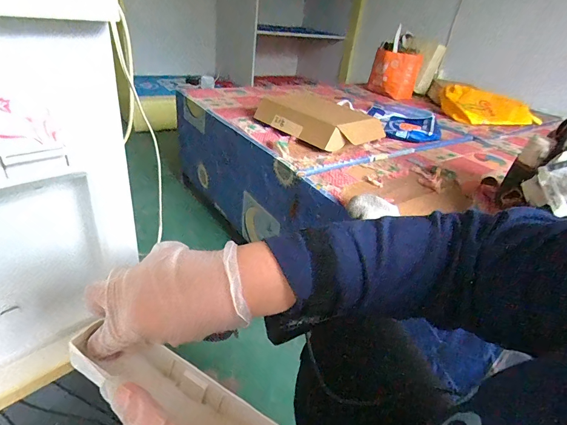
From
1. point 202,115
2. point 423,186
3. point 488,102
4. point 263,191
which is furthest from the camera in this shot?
point 488,102

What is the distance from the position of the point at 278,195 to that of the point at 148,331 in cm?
83.6

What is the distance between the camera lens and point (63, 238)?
1.489 ft

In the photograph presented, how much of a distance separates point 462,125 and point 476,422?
1519 millimetres

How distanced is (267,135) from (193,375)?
0.960m

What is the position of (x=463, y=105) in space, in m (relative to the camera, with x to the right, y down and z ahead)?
(0.845, -0.503, 1.623)

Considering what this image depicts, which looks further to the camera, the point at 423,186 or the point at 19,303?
the point at 423,186

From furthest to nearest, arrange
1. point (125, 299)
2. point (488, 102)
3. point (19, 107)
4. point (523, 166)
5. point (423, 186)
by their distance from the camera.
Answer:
1. point (488, 102)
2. point (423, 186)
3. point (523, 166)
4. point (19, 107)
5. point (125, 299)

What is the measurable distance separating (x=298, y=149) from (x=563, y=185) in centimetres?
69.0

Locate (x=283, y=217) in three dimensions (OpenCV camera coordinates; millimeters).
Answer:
(-1, 15, 1101)

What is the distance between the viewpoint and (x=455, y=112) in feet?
5.184

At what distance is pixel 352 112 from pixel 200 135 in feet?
2.185

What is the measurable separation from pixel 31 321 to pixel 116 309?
0.269m

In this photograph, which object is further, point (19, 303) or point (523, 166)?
point (523, 166)

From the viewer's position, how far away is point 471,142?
137.0cm

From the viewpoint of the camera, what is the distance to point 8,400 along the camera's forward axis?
39.6cm

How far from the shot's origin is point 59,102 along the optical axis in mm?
328

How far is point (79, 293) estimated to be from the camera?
1.562 feet

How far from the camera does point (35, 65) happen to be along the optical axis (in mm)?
303

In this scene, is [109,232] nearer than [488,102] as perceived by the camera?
Yes

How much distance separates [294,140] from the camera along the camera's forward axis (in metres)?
1.163

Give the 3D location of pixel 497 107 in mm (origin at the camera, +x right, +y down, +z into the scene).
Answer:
(1004, -493, 1617)

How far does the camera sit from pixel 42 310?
1.504 ft
